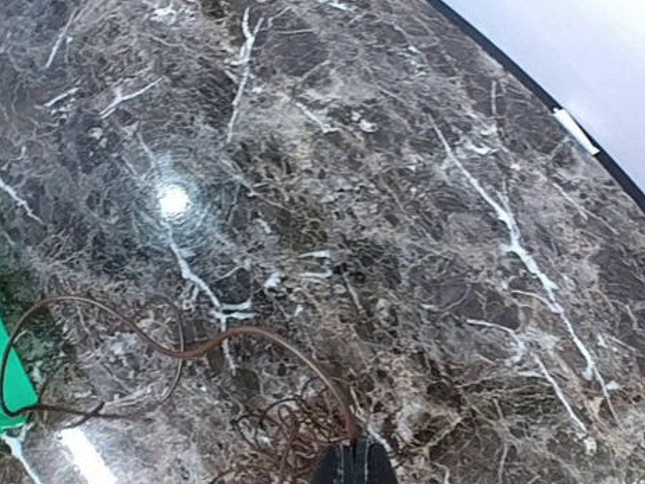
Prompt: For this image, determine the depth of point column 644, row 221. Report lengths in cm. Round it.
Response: 40 cm

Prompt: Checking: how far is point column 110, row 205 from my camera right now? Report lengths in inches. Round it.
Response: 15 in

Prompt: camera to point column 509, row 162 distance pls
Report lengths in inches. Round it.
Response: 16 in

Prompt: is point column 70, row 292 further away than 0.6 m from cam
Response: nope

